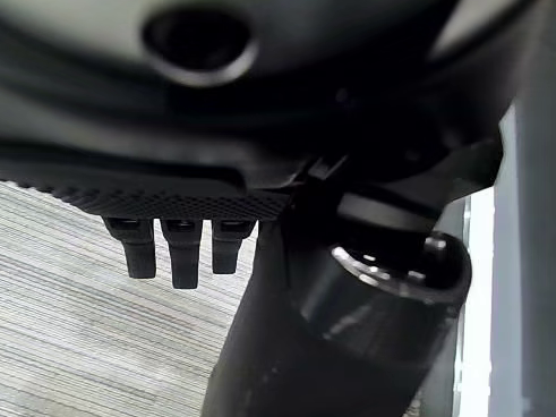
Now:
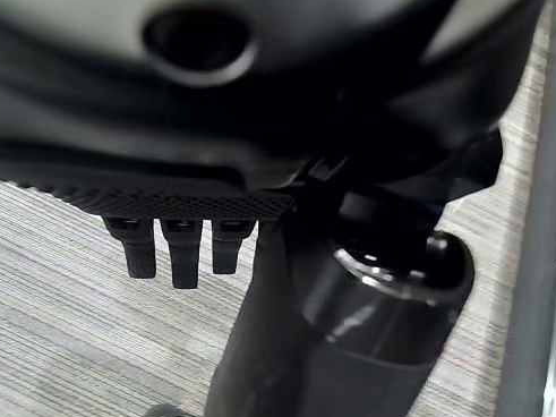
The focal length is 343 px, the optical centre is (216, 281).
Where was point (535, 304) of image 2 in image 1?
hidden
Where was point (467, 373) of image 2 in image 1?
hidden
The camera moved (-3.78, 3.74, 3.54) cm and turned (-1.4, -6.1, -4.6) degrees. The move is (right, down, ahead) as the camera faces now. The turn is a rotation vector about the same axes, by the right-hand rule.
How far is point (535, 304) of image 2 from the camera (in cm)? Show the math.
Same point in image 1: hidden, so can't triangulate
Depth ≈ 58.7 cm
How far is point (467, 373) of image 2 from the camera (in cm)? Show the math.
Same point in image 1: hidden, so can't triangulate
Depth ≈ 58.8 cm
